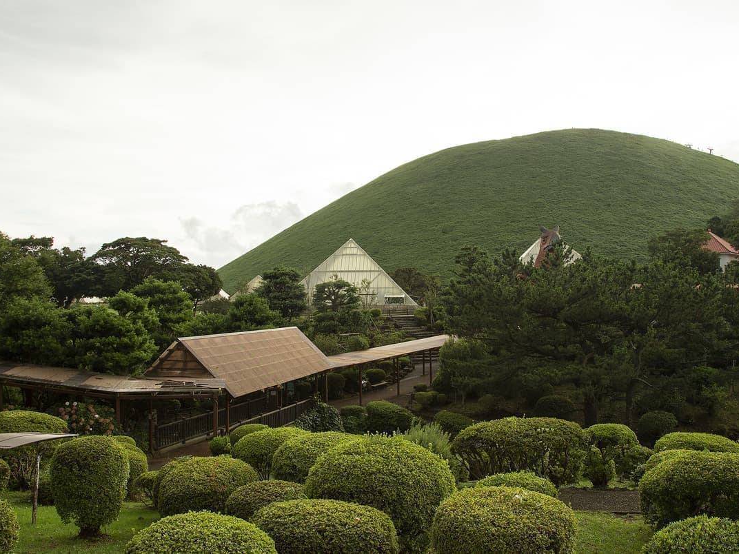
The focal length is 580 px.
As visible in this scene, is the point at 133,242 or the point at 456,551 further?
the point at 133,242

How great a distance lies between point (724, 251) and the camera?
45.1m

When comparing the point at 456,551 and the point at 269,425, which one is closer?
the point at 456,551

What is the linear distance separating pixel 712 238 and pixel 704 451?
45.6 m

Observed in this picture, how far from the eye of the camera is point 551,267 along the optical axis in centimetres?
2239

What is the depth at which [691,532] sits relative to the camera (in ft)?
16.6

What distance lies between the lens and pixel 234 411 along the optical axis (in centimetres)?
1891

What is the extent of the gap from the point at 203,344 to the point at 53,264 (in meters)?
36.4

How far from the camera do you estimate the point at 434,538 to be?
531 centimetres

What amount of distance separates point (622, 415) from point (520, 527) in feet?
59.8

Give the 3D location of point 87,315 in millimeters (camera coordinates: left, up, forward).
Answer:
(8209, -1139, 17105)

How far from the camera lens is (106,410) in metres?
15.0

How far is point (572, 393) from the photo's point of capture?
21.0 metres

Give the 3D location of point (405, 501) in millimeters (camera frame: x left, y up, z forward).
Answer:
(-357, -2248, 5770)

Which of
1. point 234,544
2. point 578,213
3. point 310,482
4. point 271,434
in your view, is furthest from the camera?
point 578,213

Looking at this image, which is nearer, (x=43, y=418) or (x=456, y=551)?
(x=456, y=551)

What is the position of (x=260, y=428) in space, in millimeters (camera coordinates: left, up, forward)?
(2017, -2833, 10836)

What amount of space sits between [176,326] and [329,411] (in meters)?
9.24

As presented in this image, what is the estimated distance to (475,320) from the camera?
2124 cm

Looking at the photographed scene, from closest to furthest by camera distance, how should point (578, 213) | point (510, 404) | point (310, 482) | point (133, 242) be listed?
point (310, 482) < point (510, 404) < point (133, 242) < point (578, 213)

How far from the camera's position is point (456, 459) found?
396 inches

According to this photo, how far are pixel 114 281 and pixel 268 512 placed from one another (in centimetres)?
4383

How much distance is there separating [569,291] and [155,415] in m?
13.7
